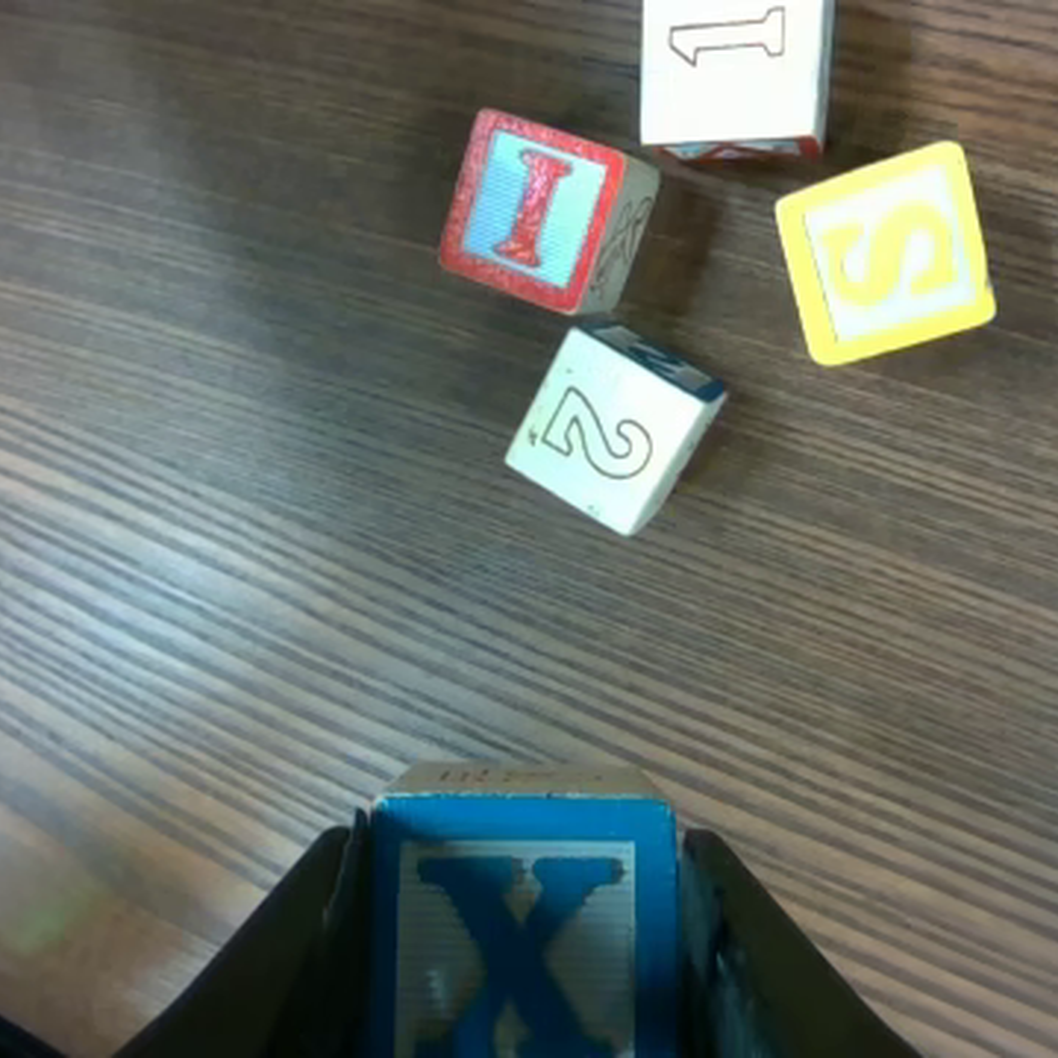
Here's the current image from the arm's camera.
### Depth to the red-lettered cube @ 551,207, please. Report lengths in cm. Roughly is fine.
17 cm.

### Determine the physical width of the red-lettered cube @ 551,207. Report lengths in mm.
35 mm.

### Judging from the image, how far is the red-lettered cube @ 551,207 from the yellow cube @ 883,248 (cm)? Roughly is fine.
6 cm.

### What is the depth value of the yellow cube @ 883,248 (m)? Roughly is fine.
0.15 m.

